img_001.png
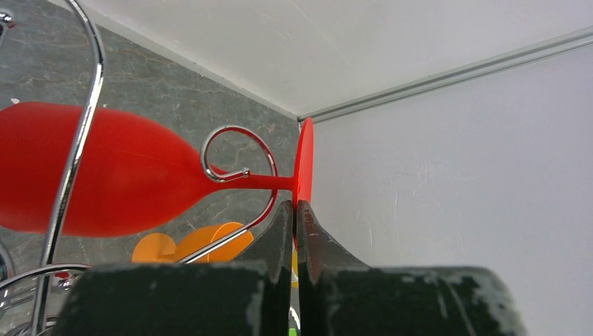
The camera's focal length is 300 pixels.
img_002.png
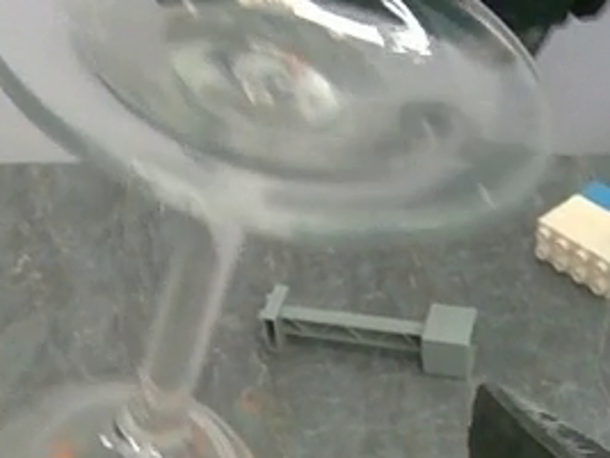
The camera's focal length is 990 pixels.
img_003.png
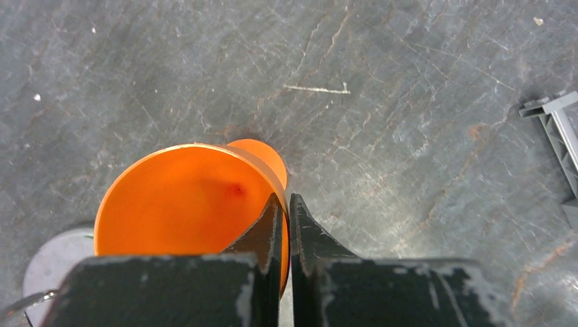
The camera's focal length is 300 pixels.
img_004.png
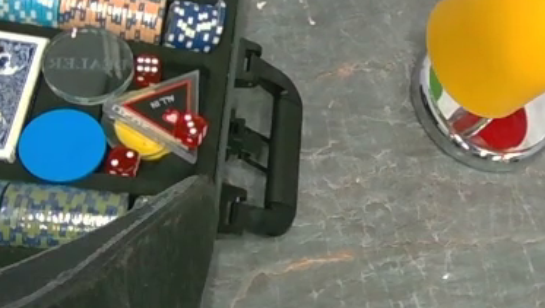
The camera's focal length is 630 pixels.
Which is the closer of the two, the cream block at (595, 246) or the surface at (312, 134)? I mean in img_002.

It's the surface at (312, 134).

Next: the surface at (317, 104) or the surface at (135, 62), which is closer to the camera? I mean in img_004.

The surface at (135, 62), I think.

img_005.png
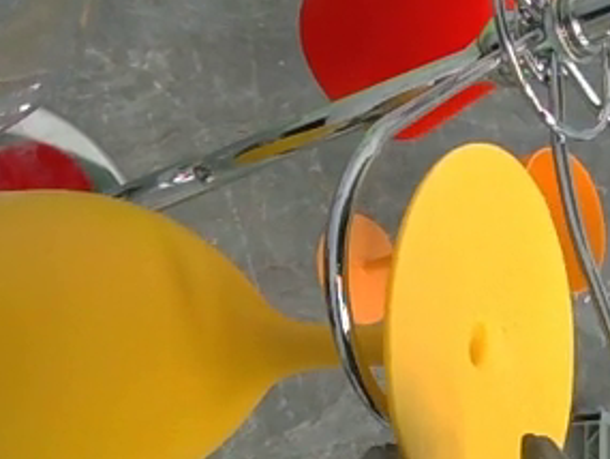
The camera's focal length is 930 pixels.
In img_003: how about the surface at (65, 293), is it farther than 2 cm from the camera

Yep

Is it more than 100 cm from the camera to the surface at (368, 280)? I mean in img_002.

Nope

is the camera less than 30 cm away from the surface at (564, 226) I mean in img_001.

Nope

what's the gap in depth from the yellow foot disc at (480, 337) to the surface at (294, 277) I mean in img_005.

The surface at (294, 277) is 41.0 cm farther back.

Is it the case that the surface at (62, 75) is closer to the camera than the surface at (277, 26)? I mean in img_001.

Yep

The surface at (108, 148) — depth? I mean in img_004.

The surface at (108, 148) sits about 45.4 cm away.

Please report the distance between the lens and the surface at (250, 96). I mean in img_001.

Estimated at 72.8 cm.

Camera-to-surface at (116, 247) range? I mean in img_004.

About 10.8 cm from the camera.

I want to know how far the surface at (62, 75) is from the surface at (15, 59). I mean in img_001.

That's roughly 4.6 cm.

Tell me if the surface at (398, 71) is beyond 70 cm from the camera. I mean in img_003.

Nope

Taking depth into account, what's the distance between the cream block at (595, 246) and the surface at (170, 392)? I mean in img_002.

Straight line: 54.8 cm.

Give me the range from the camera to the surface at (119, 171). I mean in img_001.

The surface at (119, 171) sits about 13.2 cm away.

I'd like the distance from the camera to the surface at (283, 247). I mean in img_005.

About 58.5 cm from the camera.

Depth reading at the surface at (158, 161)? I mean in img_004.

It's about 46.4 cm away.

